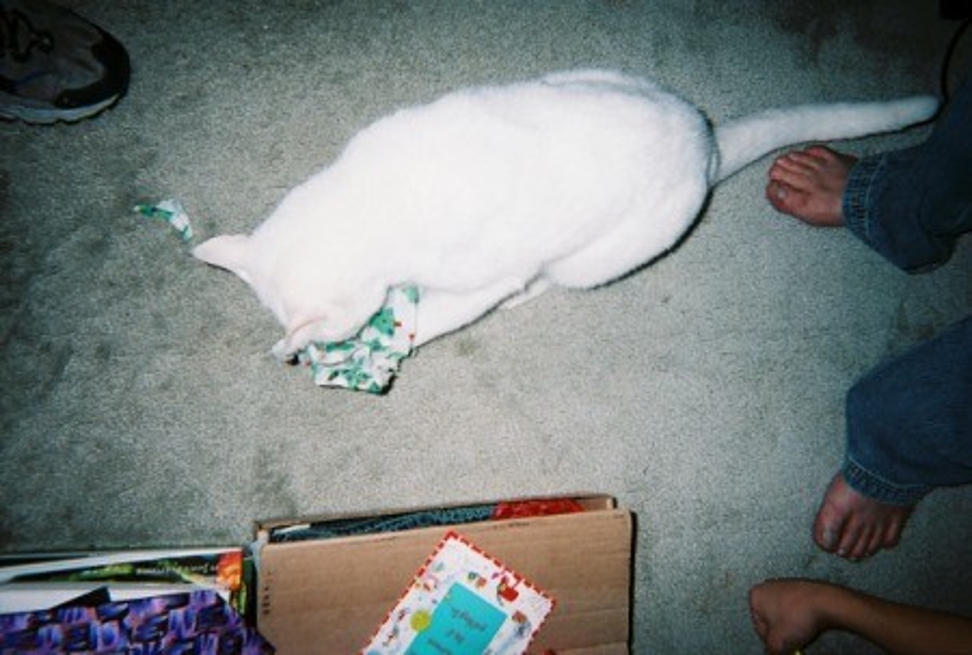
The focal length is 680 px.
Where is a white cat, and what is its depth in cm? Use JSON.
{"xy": [506, 195], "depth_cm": 63.8}
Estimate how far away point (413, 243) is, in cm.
65.8
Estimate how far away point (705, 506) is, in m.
0.97
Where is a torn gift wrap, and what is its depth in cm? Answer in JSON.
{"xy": [368, 346], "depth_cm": 76.5}
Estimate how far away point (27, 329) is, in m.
0.89
